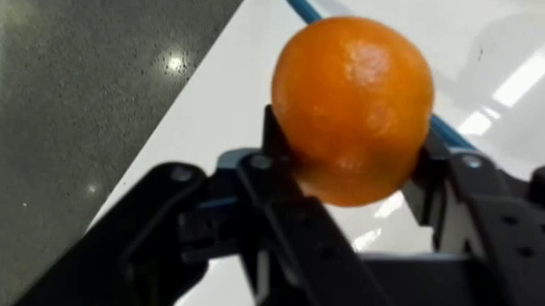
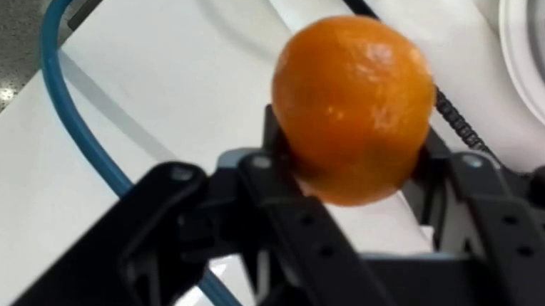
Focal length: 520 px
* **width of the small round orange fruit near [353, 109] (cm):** 4
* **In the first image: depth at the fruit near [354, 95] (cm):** 14
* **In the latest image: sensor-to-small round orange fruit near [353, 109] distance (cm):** 14
